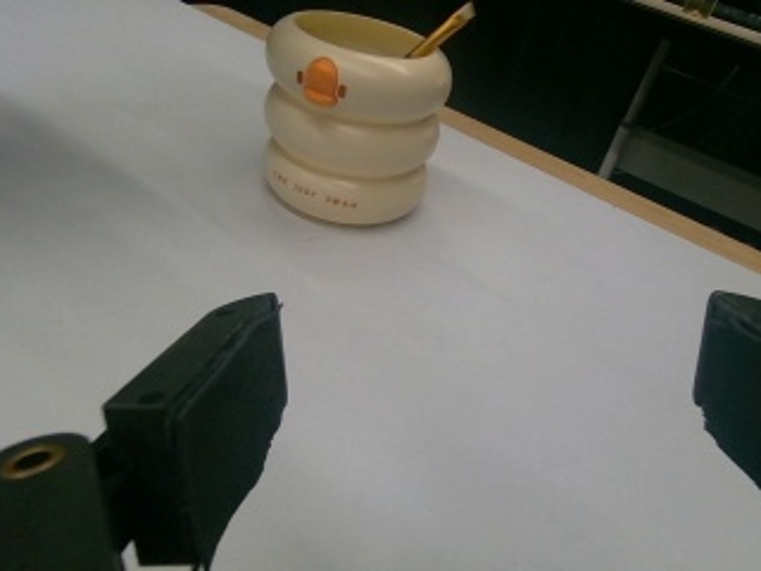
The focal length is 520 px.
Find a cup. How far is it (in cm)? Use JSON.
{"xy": [357, 96], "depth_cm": 25.5}
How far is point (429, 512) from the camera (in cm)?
18.3
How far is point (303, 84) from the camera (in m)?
0.255
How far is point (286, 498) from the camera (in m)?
0.175
